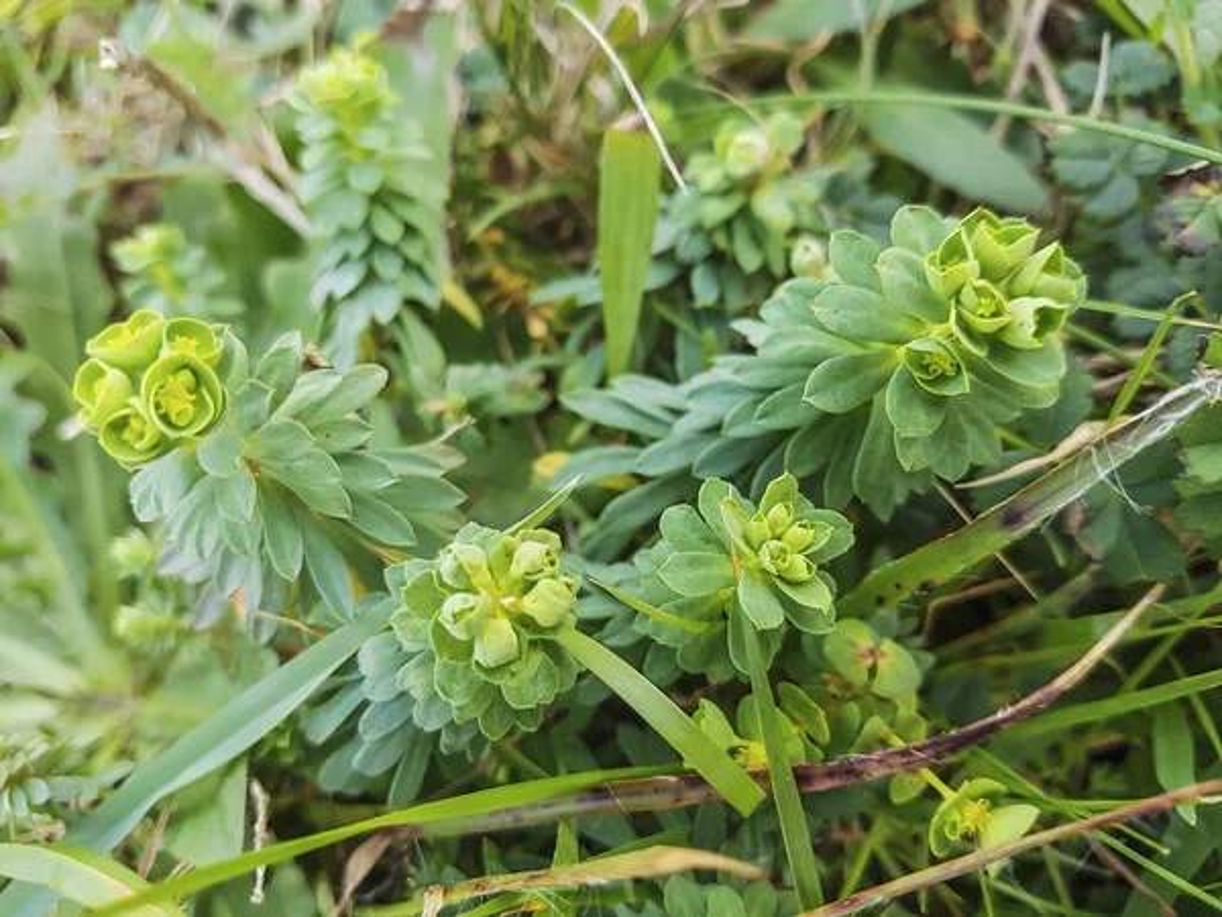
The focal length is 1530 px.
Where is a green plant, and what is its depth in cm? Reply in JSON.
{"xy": [365, 202], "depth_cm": 27.2}
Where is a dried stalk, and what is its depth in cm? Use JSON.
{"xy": [803, 775], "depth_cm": 23.8}
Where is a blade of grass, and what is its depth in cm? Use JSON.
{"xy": [404, 818], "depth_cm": 22.7}
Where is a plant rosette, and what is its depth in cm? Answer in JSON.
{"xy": [489, 626], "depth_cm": 21.2}
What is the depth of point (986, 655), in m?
0.273
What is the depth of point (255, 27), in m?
0.346
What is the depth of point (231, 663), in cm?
27.8
